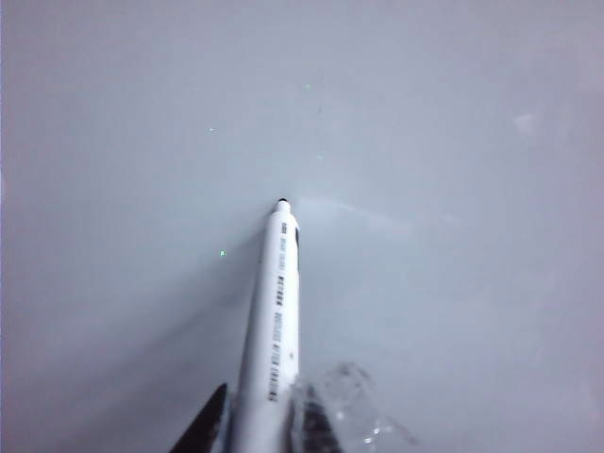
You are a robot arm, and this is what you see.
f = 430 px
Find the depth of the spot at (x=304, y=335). 20.4 cm
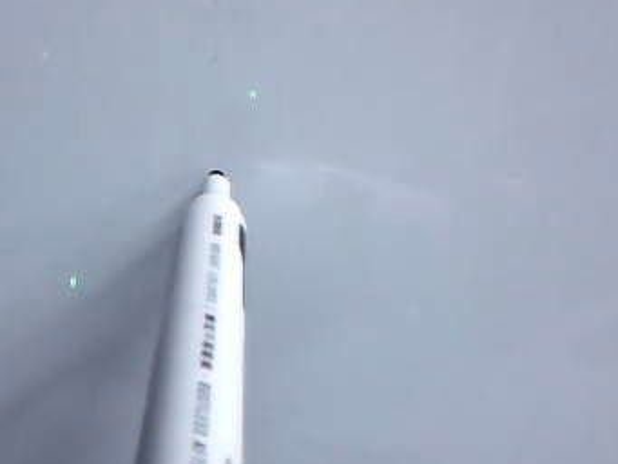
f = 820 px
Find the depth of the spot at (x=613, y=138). 18.1 cm
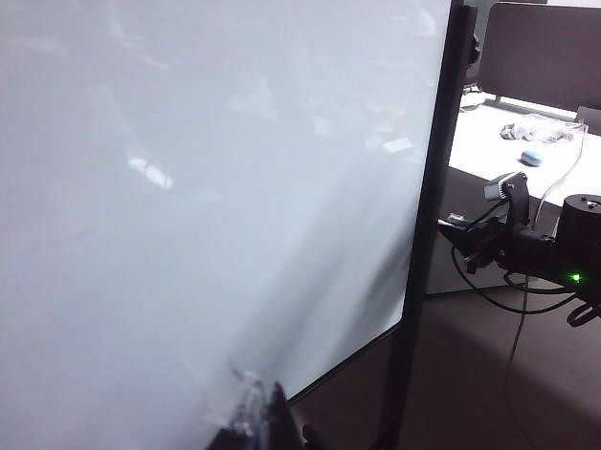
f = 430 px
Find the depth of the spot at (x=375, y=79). 46.9 cm
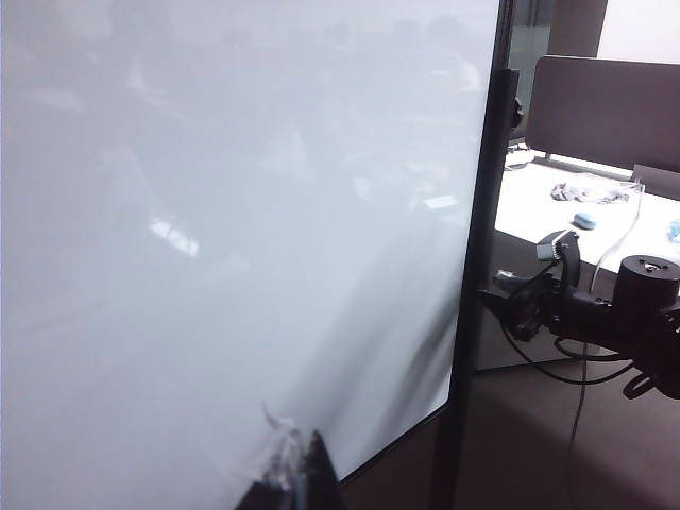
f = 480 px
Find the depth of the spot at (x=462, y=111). 53.5 cm
